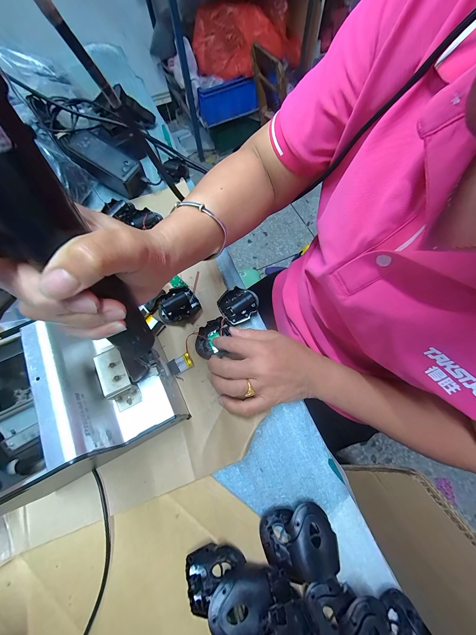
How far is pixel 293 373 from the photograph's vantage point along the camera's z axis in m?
0.281

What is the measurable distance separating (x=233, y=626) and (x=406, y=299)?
32.2 cm

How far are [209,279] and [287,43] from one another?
1566 mm

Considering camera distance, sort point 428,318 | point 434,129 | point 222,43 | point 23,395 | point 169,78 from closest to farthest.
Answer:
point 434,129, point 428,318, point 23,395, point 222,43, point 169,78

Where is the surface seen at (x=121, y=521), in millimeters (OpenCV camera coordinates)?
(-130, 228, 259)

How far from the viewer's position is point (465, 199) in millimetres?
158

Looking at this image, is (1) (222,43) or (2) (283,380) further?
(1) (222,43)

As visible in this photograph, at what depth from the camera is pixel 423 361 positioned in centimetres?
19.7

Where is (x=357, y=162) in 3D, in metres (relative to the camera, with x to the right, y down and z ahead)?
(0.108, -0.140, 0.212)

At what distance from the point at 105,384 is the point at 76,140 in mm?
449

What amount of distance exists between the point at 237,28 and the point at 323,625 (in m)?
1.809

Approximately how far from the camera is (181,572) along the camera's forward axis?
0.795 feet

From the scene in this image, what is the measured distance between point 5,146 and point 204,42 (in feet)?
5.224

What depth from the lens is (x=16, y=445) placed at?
0.633 ft

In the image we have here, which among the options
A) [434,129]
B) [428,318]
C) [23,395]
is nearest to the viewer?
[434,129]

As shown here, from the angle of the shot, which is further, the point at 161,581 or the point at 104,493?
the point at 104,493

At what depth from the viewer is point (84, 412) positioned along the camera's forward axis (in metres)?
0.193

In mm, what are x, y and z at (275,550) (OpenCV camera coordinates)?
(39, 247, 247)

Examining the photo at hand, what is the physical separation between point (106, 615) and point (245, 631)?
0.468 ft

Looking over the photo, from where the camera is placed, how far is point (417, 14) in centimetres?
15.8

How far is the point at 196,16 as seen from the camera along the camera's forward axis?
1028 millimetres

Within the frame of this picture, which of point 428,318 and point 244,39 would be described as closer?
point 428,318

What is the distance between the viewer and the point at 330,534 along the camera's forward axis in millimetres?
242
